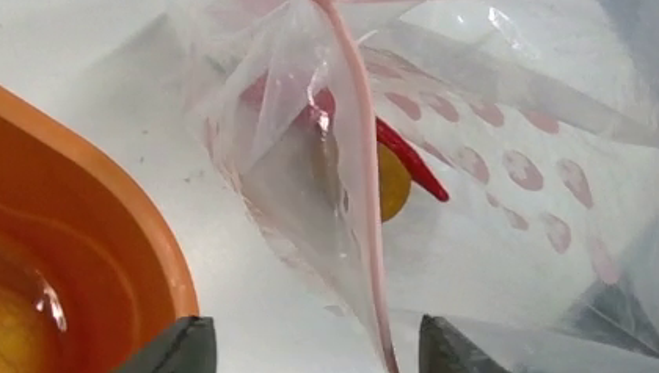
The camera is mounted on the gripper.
Depth of the spot at (94,182) from the viewer (cm)? Reply in plain English.
The spot at (94,182) is at a depth of 21.0 cm.
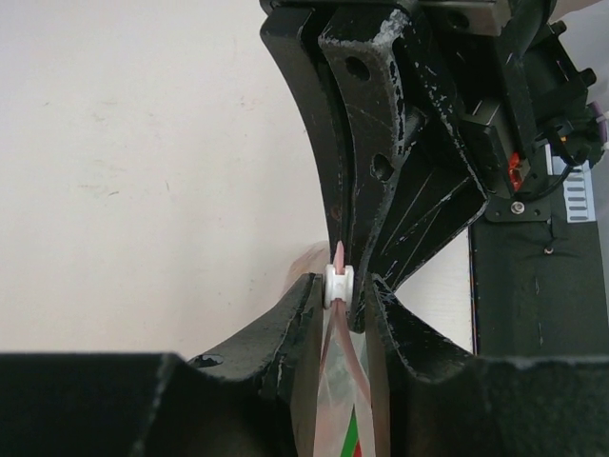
Depth of the spot at (497,106) from the viewer (cm)? Reply in plain English.
The spot at (497,106) is at a depth of 13.0 cm.
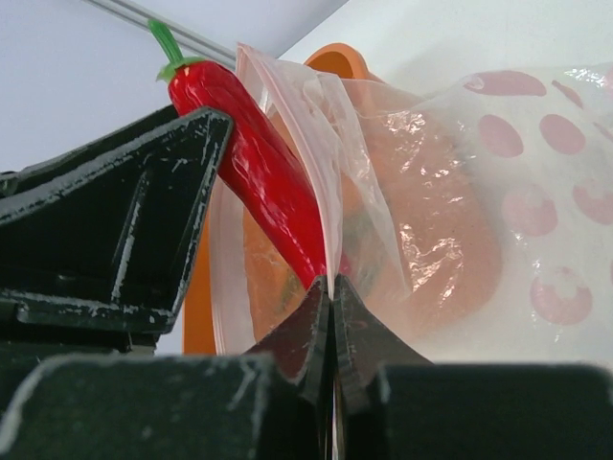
Depth of the zip-top bag @ (600,192) from the viewer (cm)? Reply in plain English.
The zip-top bag @ (600,192) is at a depth of 29.4 cm.
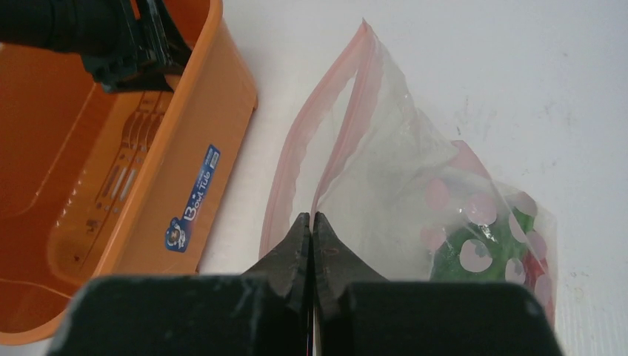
Depth of the zip-top bag @ (415,170) from the viewer (cm)? Reply in plain English.
The zip-top bag @ (415,170) is at a depth of 37.4 cm.
